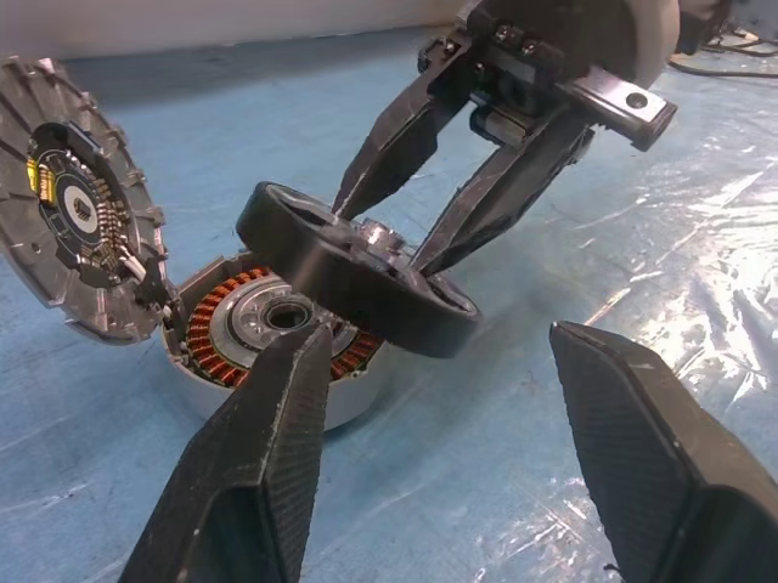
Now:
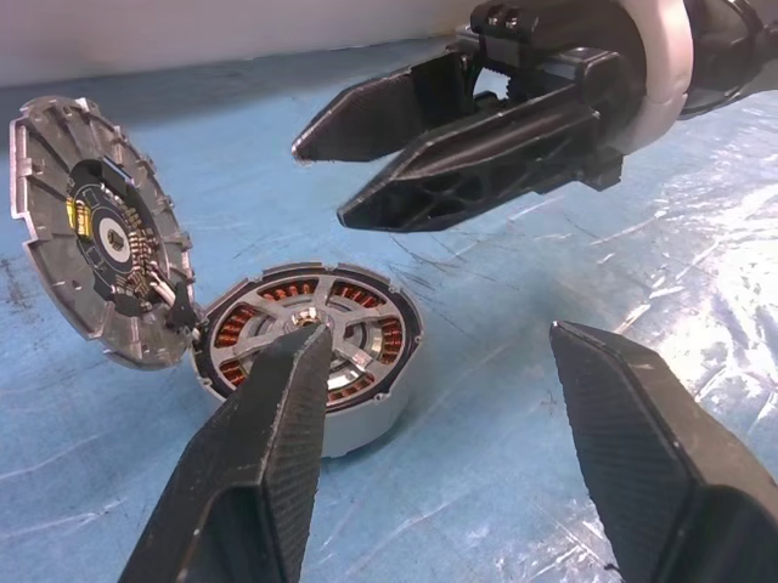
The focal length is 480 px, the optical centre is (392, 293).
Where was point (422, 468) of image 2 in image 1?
[401, 448]
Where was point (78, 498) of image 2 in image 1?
[42, 481]
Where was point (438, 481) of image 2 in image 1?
[417, 461]
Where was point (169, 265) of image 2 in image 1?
[140, 240]
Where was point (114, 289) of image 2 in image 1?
[79, 259]
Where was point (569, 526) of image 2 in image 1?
[549, 504]
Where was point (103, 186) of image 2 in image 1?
[69, 153]
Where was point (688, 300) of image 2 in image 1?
[668, 284]
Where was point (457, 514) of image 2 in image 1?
[436, 493]
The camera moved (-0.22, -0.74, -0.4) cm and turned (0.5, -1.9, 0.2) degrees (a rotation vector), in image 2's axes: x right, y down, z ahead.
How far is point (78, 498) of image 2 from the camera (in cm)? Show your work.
Same point in image 1: (42, 481)
Lens distortion: too large to triangulate
Depth by eye: about 17.0 cm
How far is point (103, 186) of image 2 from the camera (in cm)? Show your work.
Same point in image 1: (69, 153)
Lens distortion: too large to triangulate
Depth by eye: about 15.0 cm
